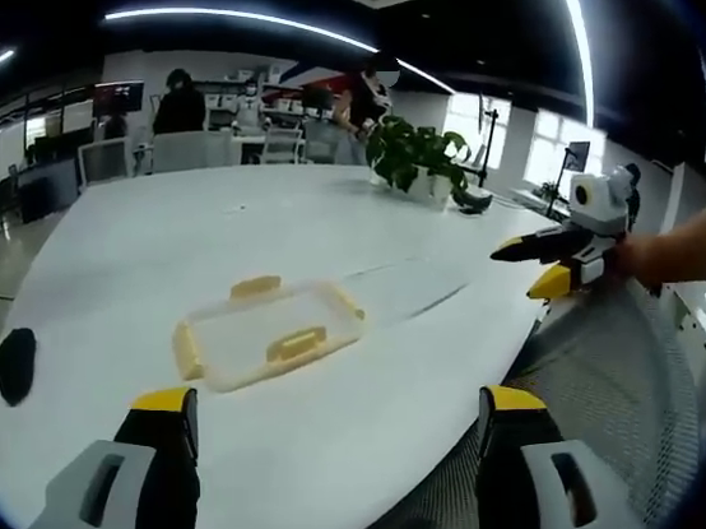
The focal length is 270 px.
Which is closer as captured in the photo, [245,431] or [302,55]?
[245,431]

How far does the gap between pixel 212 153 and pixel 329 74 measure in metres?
5.020

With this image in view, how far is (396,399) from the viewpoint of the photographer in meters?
0.212

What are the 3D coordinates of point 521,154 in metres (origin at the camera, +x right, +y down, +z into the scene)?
(3.614, -2.342, 4.601)

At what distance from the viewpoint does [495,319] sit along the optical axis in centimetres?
34.5

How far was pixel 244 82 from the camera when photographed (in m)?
4.403

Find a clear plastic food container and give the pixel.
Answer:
(268, 334)

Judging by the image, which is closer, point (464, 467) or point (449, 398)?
point (464, 467)

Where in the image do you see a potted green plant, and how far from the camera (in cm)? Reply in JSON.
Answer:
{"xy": [418, 161], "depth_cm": 82.5}

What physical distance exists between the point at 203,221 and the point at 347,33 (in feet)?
17.256

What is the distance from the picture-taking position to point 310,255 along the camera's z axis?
1.388ft

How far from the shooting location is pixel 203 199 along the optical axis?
0.597 m

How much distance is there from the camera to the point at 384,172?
932mm

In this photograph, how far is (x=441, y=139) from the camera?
81.4 centimetres

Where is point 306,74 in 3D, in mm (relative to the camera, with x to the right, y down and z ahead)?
(-1023, -4199, 4837)

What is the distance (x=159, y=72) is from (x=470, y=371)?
599.5 cm

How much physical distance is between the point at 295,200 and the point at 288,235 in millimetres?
232

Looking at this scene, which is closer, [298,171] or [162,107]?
[298,171]

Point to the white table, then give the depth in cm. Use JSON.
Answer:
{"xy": [331, 223], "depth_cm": 56.3}

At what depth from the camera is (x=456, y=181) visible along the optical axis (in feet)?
2.740
